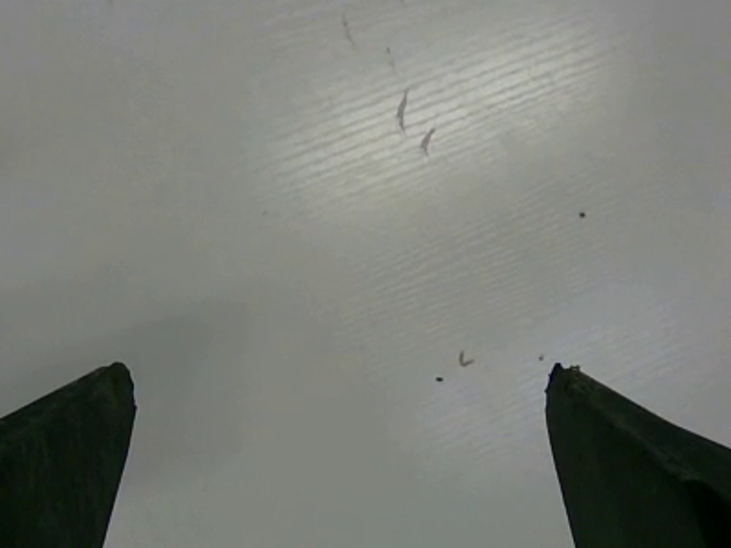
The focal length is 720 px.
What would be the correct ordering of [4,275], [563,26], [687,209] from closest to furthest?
[4,275]
[563,26]
[687,209]

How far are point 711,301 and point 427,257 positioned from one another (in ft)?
0.513

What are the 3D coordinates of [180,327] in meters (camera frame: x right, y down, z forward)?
(-0.076, 0.022, 0.294)

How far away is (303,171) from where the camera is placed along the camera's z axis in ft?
0.982

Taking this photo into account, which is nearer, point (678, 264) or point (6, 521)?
point (6, 521)

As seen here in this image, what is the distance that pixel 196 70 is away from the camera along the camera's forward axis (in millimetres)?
283

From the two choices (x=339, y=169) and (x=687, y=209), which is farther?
(x=687, y=209)

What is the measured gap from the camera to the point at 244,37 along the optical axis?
28.6 centimetres

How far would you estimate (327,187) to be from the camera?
303mm

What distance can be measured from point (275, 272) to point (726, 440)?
258 mm

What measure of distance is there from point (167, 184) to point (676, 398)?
0.887ft

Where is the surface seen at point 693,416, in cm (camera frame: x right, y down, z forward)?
(17.1, 7.4, 36.9)

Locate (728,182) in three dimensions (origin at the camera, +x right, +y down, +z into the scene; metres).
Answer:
(0.181, -0.046, 0.356)

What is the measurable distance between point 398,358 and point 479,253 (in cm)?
6.0

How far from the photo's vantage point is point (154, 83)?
0.917ft

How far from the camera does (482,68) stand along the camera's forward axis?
0.314 metres

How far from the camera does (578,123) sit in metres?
0.330

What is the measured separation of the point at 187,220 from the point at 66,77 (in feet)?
0.226

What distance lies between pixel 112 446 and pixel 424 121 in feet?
0.696

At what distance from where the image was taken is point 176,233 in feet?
0.947

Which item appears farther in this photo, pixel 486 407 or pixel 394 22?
pixel 486 407

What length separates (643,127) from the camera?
0.339 meters

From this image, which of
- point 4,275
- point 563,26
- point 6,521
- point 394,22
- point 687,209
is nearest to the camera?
point 6,521
